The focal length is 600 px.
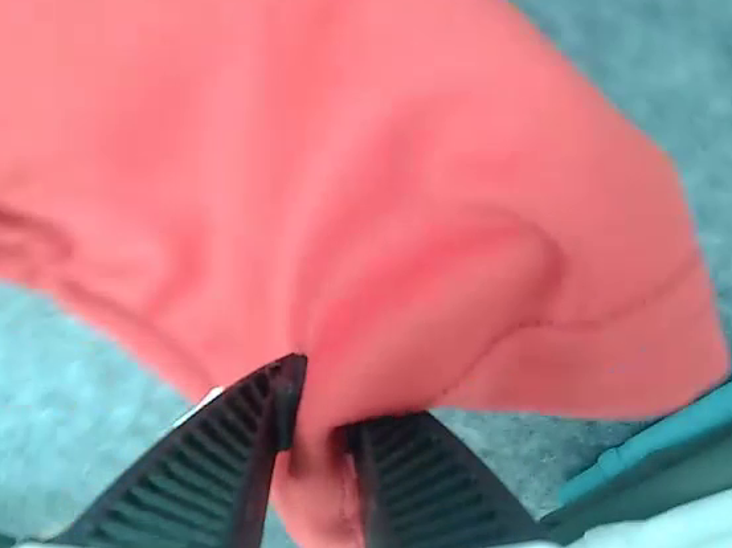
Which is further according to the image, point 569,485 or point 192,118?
point 569,485

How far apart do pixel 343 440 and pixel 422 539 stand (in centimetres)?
4.2

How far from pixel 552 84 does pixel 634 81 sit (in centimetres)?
2.6

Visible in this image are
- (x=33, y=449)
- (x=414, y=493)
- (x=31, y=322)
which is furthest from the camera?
(x=33, y=449)

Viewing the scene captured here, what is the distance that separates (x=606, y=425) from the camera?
212 mm

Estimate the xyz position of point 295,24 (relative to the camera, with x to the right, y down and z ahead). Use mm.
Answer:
(-16, -57, 138)

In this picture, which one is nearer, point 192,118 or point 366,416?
point 366,416

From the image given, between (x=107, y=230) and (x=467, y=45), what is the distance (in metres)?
0.11

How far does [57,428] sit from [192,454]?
0.17m

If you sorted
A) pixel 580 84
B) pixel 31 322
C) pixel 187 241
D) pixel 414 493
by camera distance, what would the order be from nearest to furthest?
pixel 414 493 → pixel 580 84 → pixel 187 241 → pixel 31 322

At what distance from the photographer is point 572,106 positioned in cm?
14.2

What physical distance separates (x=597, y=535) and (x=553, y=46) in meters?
0.14

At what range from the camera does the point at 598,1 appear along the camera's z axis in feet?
0.46

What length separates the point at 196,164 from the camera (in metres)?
0.16

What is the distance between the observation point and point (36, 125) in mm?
154

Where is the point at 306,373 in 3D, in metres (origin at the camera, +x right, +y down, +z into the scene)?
(-0.013, 0.022, 0.129)

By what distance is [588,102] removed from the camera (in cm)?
14.4

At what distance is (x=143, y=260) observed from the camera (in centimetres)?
16.9

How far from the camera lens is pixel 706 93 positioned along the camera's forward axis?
5.94 inches

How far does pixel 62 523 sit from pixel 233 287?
17.3 centimetres

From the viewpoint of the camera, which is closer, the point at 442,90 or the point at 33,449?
the point at 442,90

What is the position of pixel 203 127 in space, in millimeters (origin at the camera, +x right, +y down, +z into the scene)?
(-41, -37, 152)

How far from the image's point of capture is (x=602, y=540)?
18.4cm
